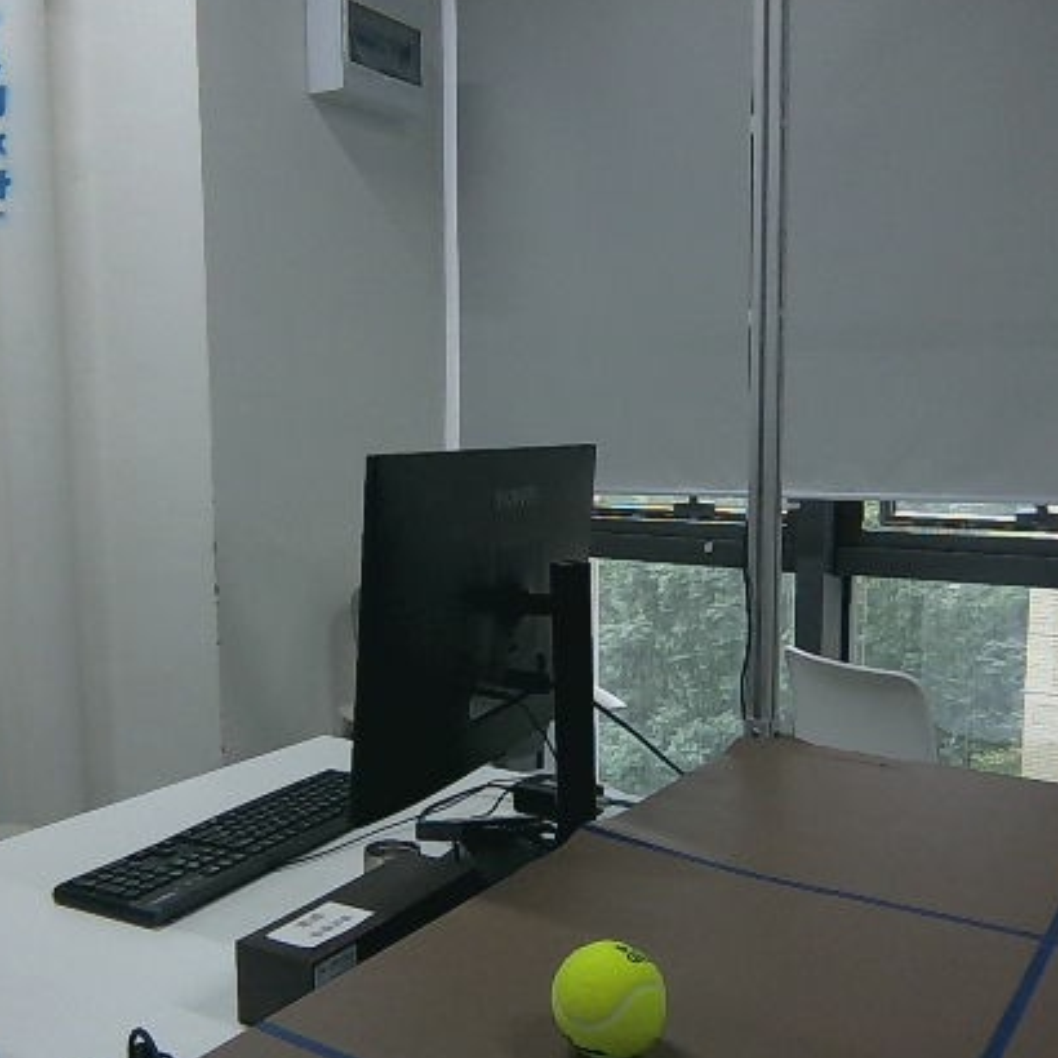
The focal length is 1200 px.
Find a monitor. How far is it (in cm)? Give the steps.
Position in the image: (473, 535)
Opposite edges: (473, 450), (473, 767)
Apparent size = 767 - 450 = 317 px
Actual size: about 31.6 cm
Distance = focal length * actual size / apparent size = 1200 * 31.6 / 317 = 119.6 cm
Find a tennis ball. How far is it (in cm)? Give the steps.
Position in the image: (610, 987)
Opposite edges: (553, 1001), (664, 1001)
Apparent size = 664 - 553 = 111 px
Actual size: about 6.5 cm
Distance = focal length * actual size / apparent size = 1200 * 6.5 / 111 = 70.3 cm
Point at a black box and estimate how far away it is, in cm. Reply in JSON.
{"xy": [300, 950], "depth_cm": 94.0}
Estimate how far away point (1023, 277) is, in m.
2.339
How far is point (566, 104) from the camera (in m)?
2.774
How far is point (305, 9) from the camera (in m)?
2.481
